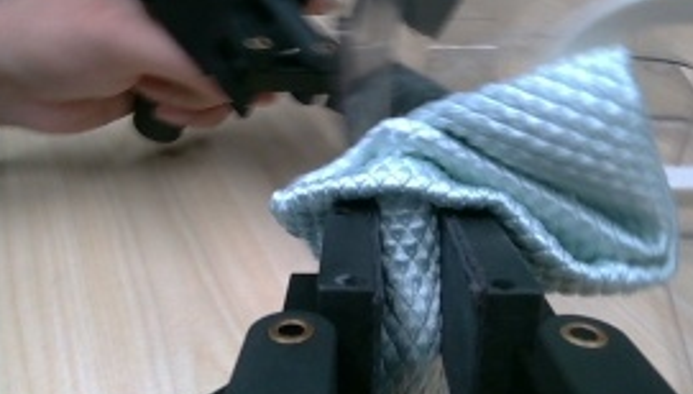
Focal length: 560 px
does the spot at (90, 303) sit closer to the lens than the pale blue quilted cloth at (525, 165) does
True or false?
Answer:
false
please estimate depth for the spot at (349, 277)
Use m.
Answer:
Estimated at 0.074 m.
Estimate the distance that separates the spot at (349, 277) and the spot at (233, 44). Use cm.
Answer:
That's roughly 11.6 cm.
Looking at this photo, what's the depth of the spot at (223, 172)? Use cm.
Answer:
About 26.9 cm.
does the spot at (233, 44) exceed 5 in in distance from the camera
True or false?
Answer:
true
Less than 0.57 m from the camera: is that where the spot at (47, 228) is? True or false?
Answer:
true
